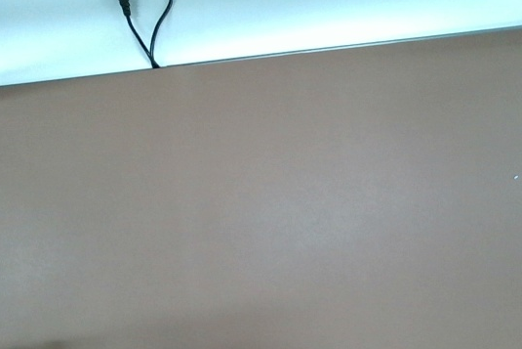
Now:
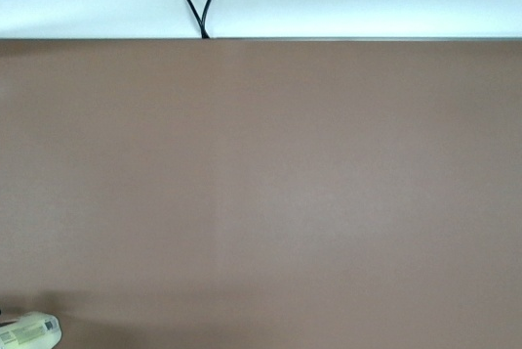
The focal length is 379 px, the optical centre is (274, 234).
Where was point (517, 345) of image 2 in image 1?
[503, 338]
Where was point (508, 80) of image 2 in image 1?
[458, 75]
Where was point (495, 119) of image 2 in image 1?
[450, 114]
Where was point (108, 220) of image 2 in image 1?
[76, 256]
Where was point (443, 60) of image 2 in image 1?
[391, 62]
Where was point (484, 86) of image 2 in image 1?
[435, 83]
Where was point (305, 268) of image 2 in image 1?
[278, 283]
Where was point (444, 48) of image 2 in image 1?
[391, 51]
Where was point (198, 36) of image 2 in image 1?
[148, 67]
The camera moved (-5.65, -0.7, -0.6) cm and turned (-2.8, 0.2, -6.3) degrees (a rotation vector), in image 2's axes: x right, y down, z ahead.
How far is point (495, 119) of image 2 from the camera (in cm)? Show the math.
In image 1: (450, 114)
Lens distortion: small
Without the rotation = (450, 114) rotated by (2.8, -0.2, 6.3) degrees = (464, 114)
Shift in x = 464 - 495 = -31 px
Pixels from centre = 464 - 274 = 190 px
Depth = (focal length * move right - pixels from centre * move ahead) / shift = (379 * (-5.65) - 190 * (-0.6)) / (-31) = (-2141.35 - (-114)) / (-31) = -2027.35 / (-31) = 65.4 cm
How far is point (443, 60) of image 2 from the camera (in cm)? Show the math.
In image 1: (391, 62)
Lens distortion: small
Without the rotation = (391, 62) rotated by (2.8, -0.2, 6.3) degrees = (412, 54)
Shift in x = 412 - 443 = -31 px
Pixels from centre = 412 - 274 = 138 px
Depth = (focal length * move right - pixels from centre * move ahead) / shift = (379 * (-5.65) - 138 * (-0.6)) / (-31) = (-2141.35 - (-82.8)) / (-31) = -2058.55 / (-31) = 66.4 cm
